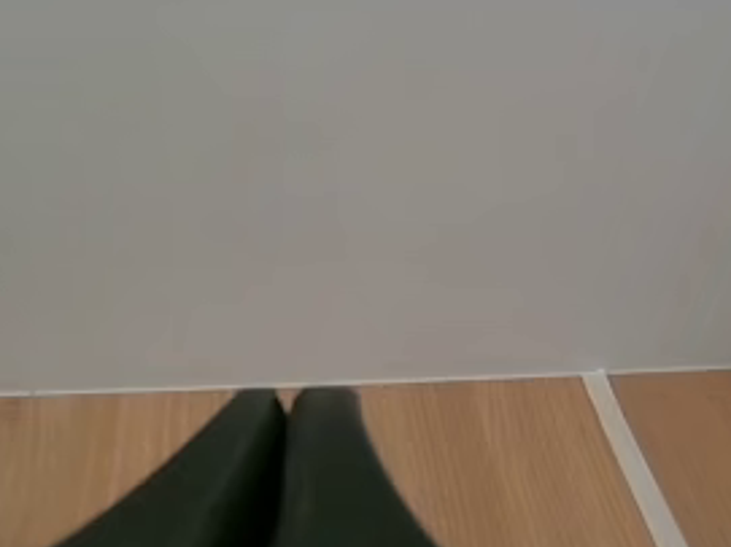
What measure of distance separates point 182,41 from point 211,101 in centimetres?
2.8

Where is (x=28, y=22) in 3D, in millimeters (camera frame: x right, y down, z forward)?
(-134, -100, 413)

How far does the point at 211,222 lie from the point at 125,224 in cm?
3.7

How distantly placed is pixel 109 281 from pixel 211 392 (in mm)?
69

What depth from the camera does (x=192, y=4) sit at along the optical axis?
16.19 inches

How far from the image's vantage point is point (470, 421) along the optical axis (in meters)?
0.477

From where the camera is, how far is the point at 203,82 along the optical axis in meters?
0.429

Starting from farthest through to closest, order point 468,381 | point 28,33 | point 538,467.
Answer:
point 468,381, point 538,467, point 28,33

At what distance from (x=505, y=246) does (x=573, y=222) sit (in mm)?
33

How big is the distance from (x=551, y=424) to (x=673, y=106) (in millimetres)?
151

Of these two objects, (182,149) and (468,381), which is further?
(468,381)

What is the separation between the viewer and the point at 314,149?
0.448m

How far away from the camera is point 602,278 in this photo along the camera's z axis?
0.491 metres

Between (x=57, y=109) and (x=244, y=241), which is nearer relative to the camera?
(x=57, y=109)

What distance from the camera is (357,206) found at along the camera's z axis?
18.25 inches

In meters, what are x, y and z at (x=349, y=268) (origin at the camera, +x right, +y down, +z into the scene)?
(-0.007, -0.003, 0.481)

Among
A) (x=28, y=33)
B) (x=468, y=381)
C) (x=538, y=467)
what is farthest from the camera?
(x=468, y=381)

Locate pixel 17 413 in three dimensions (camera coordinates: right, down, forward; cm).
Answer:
(-15.3, 6.0, 47.7)

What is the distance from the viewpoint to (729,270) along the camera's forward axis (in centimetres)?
49.2

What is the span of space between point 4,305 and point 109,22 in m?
0.144

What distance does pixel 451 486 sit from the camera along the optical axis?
0.439 meters

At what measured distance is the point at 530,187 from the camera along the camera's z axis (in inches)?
18.21
